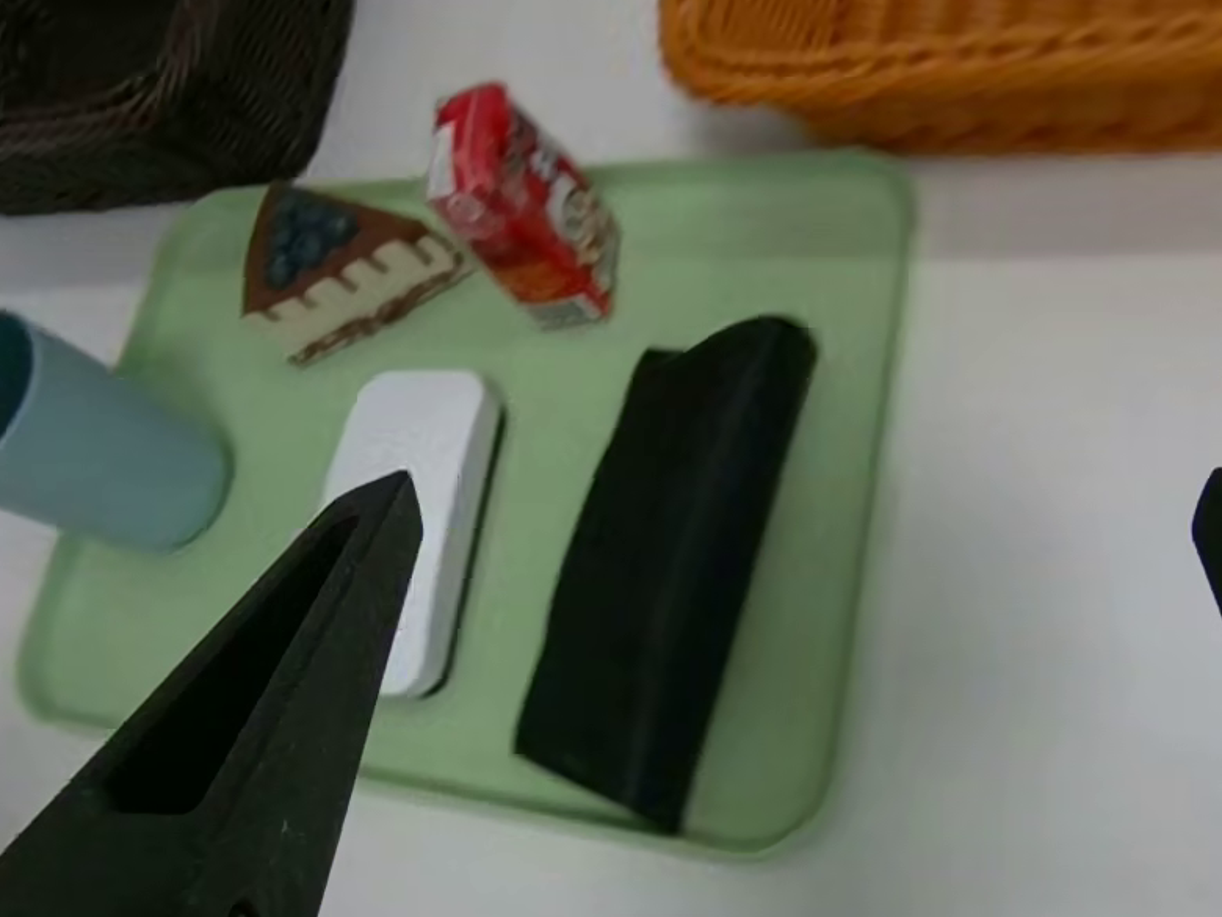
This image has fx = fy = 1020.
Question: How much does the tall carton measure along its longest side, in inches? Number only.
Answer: 3.8

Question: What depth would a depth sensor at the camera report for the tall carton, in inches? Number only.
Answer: 14.2

